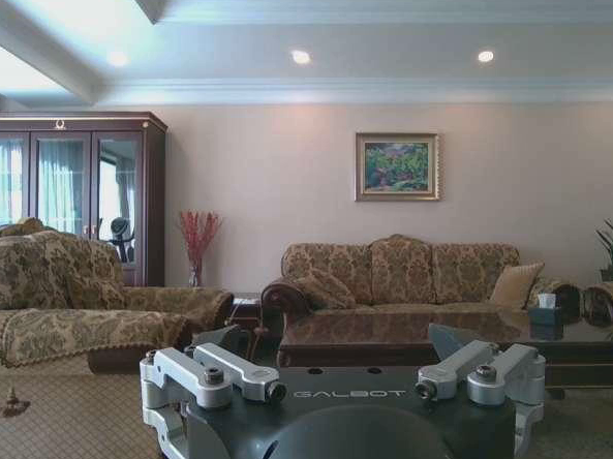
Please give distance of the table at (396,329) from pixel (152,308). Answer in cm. Roughly 131.9 cm.
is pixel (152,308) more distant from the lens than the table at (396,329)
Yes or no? yes
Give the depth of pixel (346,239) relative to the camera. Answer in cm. Approximately 372.4 cm.
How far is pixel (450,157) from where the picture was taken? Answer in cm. The depth is 374.6 cm.
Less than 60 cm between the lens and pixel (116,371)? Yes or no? no
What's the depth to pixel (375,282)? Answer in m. Approximately 3.388 m.
